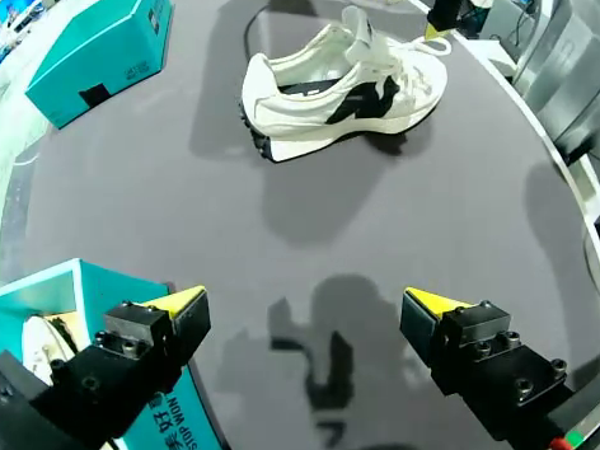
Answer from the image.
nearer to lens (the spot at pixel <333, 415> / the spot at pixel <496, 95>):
The spot at pixel <333, 415>
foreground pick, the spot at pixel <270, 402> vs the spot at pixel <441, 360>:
The spot at pixel <441, 360>
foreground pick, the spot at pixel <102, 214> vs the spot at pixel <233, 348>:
The spot at pixel <233, 348>
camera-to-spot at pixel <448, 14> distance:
6 in
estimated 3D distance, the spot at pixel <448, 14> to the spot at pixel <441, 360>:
10 in
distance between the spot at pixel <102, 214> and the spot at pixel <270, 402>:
13 in
